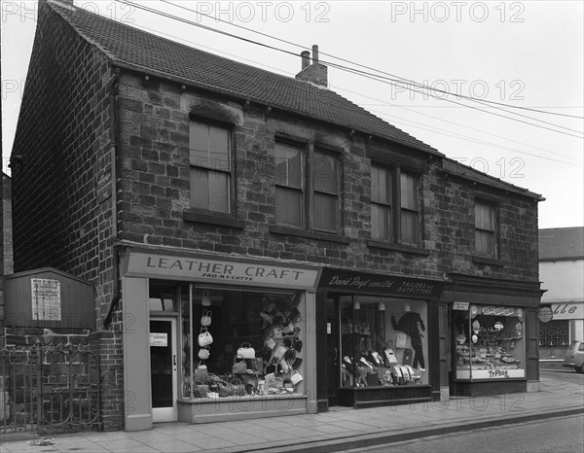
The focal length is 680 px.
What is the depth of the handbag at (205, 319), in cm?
1393.0
